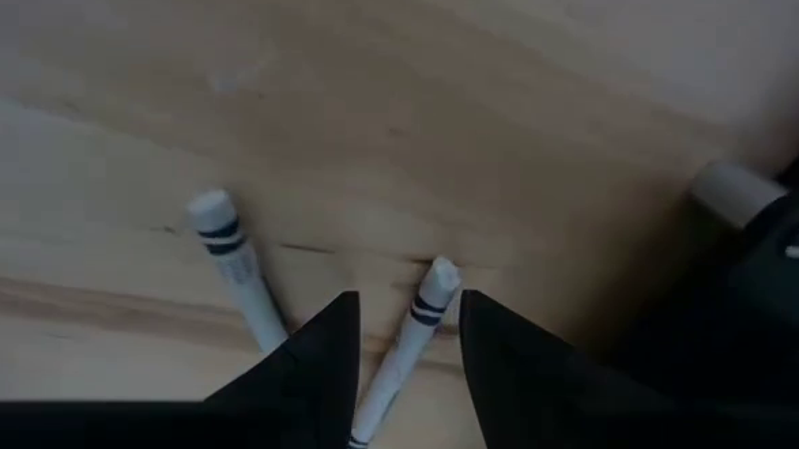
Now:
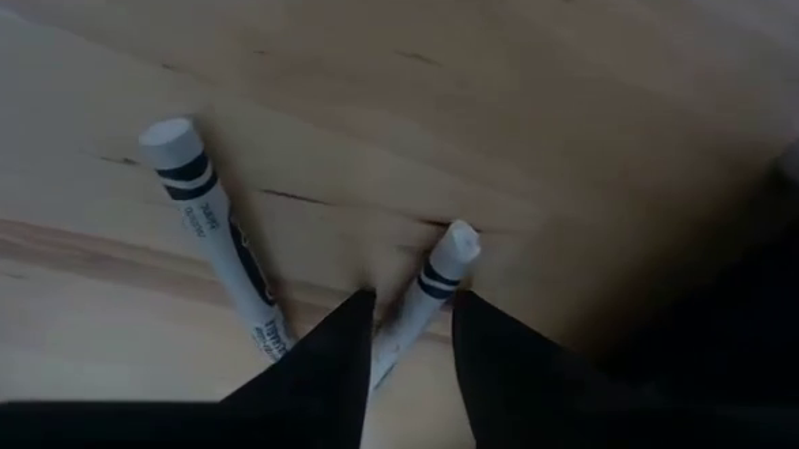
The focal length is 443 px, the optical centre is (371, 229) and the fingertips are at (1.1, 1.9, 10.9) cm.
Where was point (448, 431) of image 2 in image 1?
out of view
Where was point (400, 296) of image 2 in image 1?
[397, 329]
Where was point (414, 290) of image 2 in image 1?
[408, 320]
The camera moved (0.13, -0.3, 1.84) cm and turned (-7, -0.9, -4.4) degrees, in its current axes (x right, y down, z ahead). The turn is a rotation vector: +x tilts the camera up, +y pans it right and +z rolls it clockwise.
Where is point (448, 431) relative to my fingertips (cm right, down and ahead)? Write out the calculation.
In image 1: out of view, so can't triangulate
Estimated depth ≈ 15.1 cm
Right of the camera = (x - centre x) * depth / focal length = (448 - 371) * 15.1 / 443 = 2.6 cm
Down from the camera = (y - centre y) * depth / focal length = (431 - 229) * 15.1 / 443 = 6.9 cm
From the fingertips = (right, down, depth) - fingertips = (2.6, 6.9, 15.1) - (1.1, 1.9, 10.9) = (1.5, 5.0, 4.2) cm
Between the fingers? no
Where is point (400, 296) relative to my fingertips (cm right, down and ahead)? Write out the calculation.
In image 1: (397, 329)
Lens distortion: small
With the camera's turn undone = (397, 329) rotated by (7, 0.9, 4.4) degrees = (398, 275)
Shift in y = 275 - 296 = -21 px
Pixels from centre = 275 - 229 = 46 px
Depth = (focal length * move down - pixels from centre * move ahead) / shift = (443 * (-0.3) - 46 * 1.84) / (-21) = (-132.9 - 84.64) / (-21) = -217.54 / (-21) = 10.4 cm
Right of the camera = (x - centre x) * depth / focal length = (400 - 371) * 10.4 / 443 = 0.7 cm
Down from the camera = (y - centre y) * depth / focal length = (296 - 229) * 10.4 / 443 = 1.6 cm
From the fingertips = (right, down, depth) - fingertips = (0.7, 1.6, 10.4) - (1.1, 1.9, 10.9) = (-0.4, -0.3, -0.5) cm
Between the fingers? yes
